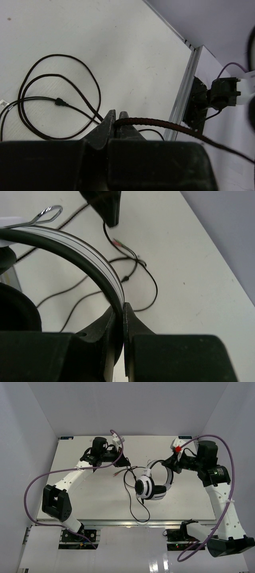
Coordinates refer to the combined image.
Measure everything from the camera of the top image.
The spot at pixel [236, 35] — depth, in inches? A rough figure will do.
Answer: Estimated at 24 in.
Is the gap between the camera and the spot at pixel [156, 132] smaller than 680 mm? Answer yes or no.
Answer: yes
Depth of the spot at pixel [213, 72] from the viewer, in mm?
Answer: The spot at pixel [213, 72] sits about 697 mm away.
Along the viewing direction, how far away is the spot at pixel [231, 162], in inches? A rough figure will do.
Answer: Its depth is about 24 in.
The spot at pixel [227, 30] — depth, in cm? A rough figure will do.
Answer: Maybe 60 cm.
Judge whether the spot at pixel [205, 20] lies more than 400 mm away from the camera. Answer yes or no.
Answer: yes
